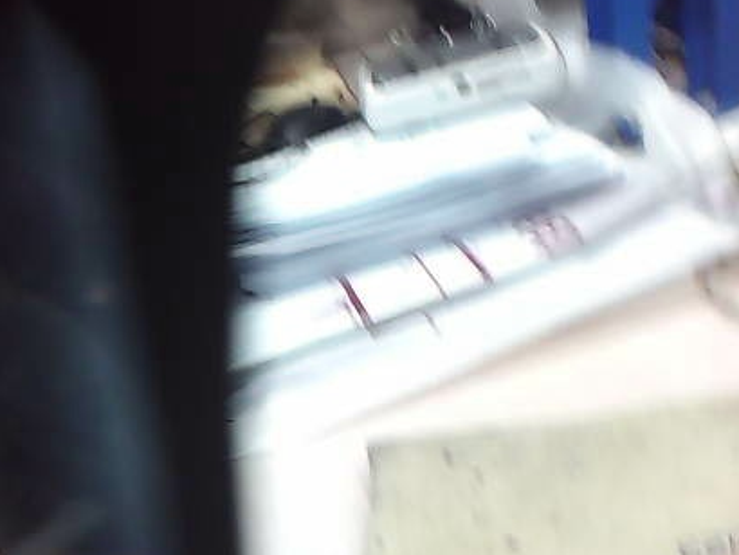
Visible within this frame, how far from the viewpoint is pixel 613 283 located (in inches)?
21.51

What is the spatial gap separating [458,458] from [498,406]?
2.04 inches

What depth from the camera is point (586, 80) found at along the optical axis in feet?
2.50

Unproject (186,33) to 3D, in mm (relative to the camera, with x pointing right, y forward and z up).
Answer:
(-15, 66, 19)

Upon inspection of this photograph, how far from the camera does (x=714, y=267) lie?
55.6 cm

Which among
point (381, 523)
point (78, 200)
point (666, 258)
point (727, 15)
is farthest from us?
point (727, 15)

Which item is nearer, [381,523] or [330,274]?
[381,523]

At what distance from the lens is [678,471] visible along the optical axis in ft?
1.34

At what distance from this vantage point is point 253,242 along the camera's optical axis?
2.113ft

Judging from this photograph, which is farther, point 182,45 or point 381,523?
point 381,523

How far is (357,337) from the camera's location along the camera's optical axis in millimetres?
575

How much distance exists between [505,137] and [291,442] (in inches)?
12.01

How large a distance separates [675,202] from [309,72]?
664 mm

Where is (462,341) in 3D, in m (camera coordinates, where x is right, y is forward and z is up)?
(0.061, 0.541, -0.042)

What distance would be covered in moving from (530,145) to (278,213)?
0.665ft

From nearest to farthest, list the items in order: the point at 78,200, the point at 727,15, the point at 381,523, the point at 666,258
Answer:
the point at 78,200, the point at 381,523, the point at 666,258, the point at 727,15

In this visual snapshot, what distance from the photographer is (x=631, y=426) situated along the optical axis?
0.45m

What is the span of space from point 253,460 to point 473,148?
12.04 inches

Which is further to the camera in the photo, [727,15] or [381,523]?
[727,15]

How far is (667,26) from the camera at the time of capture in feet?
2.63

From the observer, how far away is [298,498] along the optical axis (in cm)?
46.1

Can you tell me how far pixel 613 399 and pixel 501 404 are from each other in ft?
0.21

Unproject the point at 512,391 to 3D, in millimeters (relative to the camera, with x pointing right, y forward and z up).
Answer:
(87, 500, -69)
